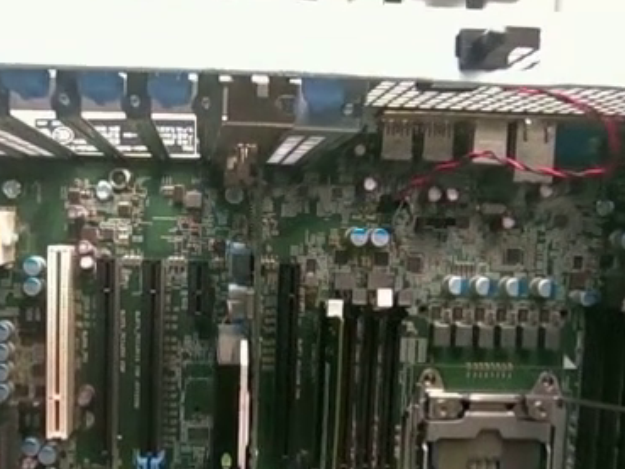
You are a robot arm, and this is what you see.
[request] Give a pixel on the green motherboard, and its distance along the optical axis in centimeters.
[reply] (188, 217), 29.9 centimetres
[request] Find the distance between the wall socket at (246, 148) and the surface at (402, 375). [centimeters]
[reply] not in this picture
